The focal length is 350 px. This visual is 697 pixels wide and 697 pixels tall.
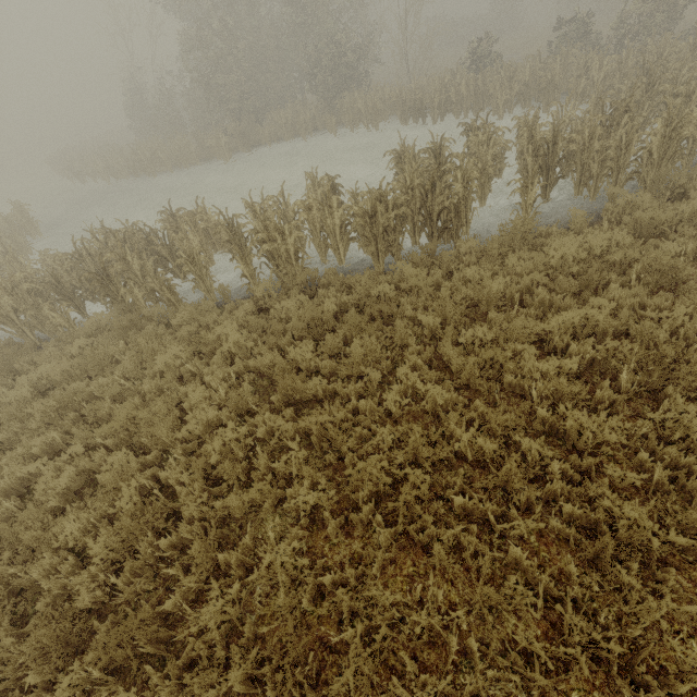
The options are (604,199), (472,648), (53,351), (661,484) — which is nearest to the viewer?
(472,648)

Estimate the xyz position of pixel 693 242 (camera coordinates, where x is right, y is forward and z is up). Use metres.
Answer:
(6.16, 6.23, 1.90)

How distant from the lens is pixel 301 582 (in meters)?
3.99

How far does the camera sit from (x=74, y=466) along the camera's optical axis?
5.83m

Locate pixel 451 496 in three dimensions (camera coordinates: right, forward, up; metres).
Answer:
(1.18, 3.99, -1.69)

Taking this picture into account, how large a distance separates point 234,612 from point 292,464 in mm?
1691

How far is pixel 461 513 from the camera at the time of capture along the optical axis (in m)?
4.09

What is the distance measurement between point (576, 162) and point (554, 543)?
9.40 meters

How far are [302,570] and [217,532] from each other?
136 cm

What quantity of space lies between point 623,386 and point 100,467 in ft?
25.9

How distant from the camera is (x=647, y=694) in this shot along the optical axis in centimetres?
261

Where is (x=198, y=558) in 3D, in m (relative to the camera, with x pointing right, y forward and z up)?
(-1.74, 4.04, -2.43)

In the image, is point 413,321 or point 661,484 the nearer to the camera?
point 661,484

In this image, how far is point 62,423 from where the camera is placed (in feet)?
21.6

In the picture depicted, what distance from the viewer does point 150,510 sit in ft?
15.0

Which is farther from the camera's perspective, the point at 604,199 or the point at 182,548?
the point at 604,199

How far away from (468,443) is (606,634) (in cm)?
201

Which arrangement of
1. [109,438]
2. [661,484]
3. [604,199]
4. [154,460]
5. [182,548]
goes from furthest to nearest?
[604,199] → [109,438] → [154,460] → [182,548] → [661,484]

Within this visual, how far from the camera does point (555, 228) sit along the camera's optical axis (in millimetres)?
7680

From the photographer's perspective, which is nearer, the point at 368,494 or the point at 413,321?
the point at 368,494

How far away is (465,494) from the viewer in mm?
4289

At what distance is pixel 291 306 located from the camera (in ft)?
24.7

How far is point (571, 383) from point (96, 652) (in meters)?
6.32
